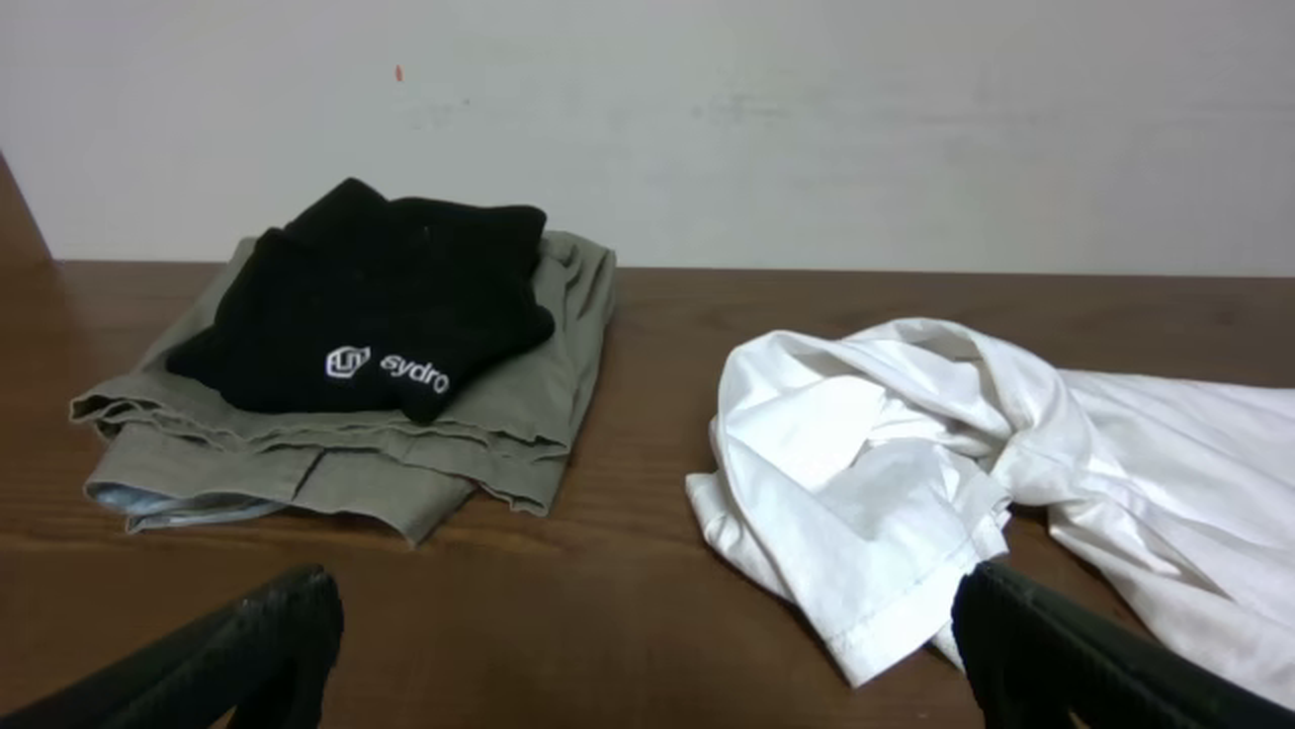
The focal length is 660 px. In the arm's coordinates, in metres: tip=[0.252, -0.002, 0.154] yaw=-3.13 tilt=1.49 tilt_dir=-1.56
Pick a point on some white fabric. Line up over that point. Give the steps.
White fabric: pixel (893, 428)
Spot straight below the gripper: below the image
Gap right in the image ~ 0.133 m
Gap up in the image ~ 0.219 m
Image right, in the arm's axes = (cos(yaw), sin(yaw)) = (cos(-3.13), sin(-3.13)) = (-1.000, -0.012)
Image up, in the arm's axes = (-sin(yaw), cos(yaw)) = (0.012, -1.000)
Move = gap right * image right + gap up * image up = 0.133 * (-1.000, -0.012) + 0.219 * (0.012, -1.000) = (-0.130, -0.221) m
Goal = tip + move = (0.252, -0.002) + (-0.130, -0.221) = (0.122, -0.223) m
Distance to move = sqrt((-0.130)**2 + (-0.221)**2) = 0.256 m
Lined up already (within 0.02 m)? 0.256 >= 0.02, so no
